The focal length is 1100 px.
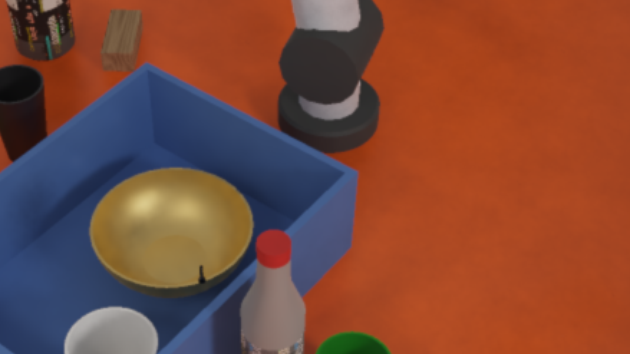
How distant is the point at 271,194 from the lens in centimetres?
127.5

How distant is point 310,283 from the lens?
120.3 centimetres

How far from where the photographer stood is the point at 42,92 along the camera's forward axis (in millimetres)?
1276

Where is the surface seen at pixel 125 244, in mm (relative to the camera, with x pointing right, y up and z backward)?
(-213, -76, -1228)

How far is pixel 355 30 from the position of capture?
1.283 m

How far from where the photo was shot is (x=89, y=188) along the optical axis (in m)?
1.290

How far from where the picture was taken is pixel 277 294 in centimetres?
97.5

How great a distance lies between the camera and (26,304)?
1177mm

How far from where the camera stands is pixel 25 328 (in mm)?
1153

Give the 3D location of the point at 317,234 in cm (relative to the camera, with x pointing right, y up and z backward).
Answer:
(0.3, -6.0, -115.8)

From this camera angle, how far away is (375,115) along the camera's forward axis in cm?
137.0
